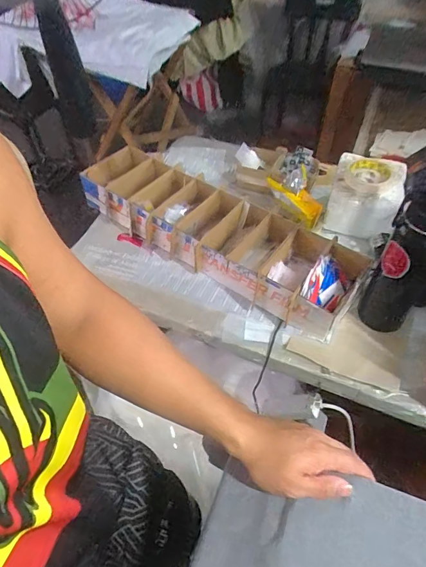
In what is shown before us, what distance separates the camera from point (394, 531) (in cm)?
37.0

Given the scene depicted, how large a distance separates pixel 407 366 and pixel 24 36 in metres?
1.711

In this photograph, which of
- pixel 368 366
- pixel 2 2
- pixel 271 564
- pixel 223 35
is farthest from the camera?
pixel 223 35

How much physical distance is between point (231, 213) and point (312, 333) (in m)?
0.297

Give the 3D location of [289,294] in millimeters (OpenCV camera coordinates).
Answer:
(130, 19, 651)

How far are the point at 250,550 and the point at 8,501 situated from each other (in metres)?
0.261

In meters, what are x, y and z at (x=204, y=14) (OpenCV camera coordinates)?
(-0.055, -1.700, 2.433)

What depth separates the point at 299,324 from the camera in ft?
2.221

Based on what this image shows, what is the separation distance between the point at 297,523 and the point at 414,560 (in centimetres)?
10.8

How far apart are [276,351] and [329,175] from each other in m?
0.527

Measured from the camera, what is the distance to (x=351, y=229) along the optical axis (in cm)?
84.4

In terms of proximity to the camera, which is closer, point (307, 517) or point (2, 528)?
point (2, 528)

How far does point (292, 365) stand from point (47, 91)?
155.4 cm

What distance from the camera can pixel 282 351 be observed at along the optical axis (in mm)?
647

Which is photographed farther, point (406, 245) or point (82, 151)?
point (82, 151)

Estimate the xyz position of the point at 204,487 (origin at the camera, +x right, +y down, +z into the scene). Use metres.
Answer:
(-0.023, 0.549, 1.036)

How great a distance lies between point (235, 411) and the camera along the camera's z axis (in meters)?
0.403

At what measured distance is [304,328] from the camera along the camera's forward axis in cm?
67.5

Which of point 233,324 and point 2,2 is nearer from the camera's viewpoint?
point 233,324

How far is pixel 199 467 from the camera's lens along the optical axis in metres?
1.046

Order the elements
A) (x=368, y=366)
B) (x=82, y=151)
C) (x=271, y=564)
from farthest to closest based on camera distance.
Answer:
(x=82, y=151) > (x=368, y=366) > (x=271, y=564)

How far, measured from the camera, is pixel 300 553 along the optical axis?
1.177 feet

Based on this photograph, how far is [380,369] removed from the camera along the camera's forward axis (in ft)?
2.086
